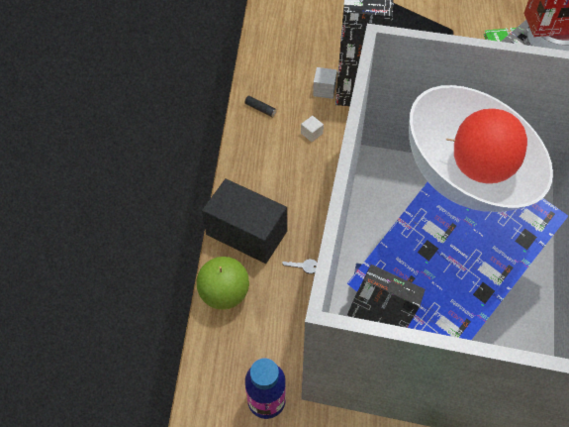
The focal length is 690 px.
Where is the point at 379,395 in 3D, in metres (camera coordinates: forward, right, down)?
(0.748, 0.102, 0.195)

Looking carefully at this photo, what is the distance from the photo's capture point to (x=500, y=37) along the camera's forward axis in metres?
1.126

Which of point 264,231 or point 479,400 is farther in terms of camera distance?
point 264,231

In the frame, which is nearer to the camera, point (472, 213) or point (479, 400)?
point (479, 400)

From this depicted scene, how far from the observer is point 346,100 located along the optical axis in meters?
1.048

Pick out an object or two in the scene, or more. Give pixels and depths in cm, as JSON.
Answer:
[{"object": "box", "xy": [386, 298], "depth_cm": 75.9}, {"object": "cube", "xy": [325, 82], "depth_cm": 104.3}, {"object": "book", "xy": [460, 258], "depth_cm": 81.1}]

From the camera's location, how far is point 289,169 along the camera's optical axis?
994 millimetres

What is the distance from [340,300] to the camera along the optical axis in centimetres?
87.9

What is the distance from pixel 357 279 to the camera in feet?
2.713

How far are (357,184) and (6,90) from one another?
134.0 centimetres

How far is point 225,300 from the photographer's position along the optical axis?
2.743 feet

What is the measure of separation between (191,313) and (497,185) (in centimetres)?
40.2

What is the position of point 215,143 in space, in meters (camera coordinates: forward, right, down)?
(1.829, -0.183, -0.186)

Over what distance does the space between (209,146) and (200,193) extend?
0.501ft

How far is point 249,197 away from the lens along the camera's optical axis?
0.894 m

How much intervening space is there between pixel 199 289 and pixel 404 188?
0.325 meters

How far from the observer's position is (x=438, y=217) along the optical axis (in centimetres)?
82.3
